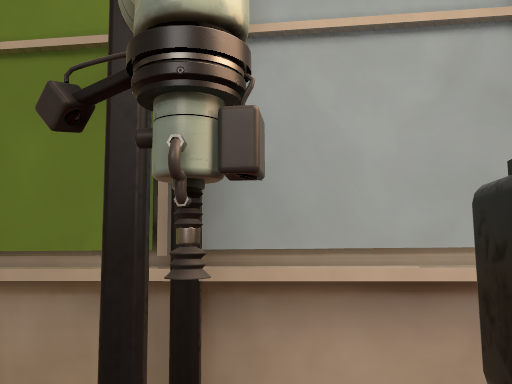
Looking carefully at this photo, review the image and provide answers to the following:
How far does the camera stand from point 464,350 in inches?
58.18

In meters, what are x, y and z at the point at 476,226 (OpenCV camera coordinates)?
(0.211, 0.033, 0.431)

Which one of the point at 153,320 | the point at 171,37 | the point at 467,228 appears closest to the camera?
the point at 171,37

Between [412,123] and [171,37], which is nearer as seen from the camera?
[171,37]

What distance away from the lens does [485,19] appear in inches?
60.12

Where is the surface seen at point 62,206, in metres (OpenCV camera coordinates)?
(-0.711, 0.053, 1.657)

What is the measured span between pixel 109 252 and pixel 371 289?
36.45 inches

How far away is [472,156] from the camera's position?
1498mm

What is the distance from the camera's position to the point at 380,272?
138.6cm

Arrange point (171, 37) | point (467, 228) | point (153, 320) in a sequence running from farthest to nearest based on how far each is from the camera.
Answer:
point (153, 320), point (467, 228), point (171, 37)

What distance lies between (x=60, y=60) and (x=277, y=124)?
0.88 meters

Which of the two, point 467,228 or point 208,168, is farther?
point 467,228

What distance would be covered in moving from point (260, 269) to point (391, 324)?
0.49 metres

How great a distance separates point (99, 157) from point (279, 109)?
683 millimetres

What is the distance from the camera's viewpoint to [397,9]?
158.8 cm

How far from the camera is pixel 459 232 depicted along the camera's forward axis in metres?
1.48

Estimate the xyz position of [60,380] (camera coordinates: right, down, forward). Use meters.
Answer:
(-0.708, 0.683, 1.633)

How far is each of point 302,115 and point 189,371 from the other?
92.7 cm

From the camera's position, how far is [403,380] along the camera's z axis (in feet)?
4.89

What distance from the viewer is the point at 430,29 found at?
5.137ft

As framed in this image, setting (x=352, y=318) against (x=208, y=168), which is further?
(x=352, y=318)

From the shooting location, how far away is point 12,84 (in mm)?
1742

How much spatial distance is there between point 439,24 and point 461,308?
96.8cm
